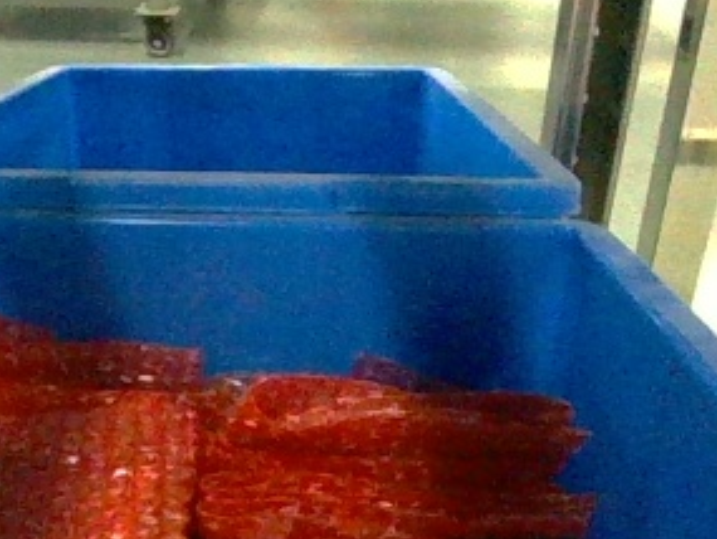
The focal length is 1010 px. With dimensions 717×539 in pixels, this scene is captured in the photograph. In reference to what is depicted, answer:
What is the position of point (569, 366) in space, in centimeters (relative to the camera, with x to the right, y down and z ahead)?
(8.9, 4.2, 44.3)

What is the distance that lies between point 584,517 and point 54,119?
1.934ft

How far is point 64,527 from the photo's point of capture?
0.327 m

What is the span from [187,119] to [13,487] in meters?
0.586

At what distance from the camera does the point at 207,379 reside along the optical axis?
0.444m

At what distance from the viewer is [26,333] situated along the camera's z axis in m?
0.421

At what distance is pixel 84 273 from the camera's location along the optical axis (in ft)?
1.507

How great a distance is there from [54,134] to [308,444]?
1.703ft

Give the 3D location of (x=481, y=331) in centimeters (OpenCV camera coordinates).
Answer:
(5.7, 3.0, 48.4)

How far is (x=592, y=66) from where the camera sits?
73.0 centimetres

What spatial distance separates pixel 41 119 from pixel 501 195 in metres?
0.440

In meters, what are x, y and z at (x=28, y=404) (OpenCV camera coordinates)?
(-0.135, 0.055, 0.401)

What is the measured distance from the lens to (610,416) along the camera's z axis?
1.272 ft

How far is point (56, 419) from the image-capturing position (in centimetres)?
38.0

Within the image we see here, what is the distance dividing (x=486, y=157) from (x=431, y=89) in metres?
0.245

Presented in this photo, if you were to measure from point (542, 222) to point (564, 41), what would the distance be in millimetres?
313

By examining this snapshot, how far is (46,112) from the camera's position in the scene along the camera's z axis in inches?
31.40

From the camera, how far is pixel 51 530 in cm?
32.6
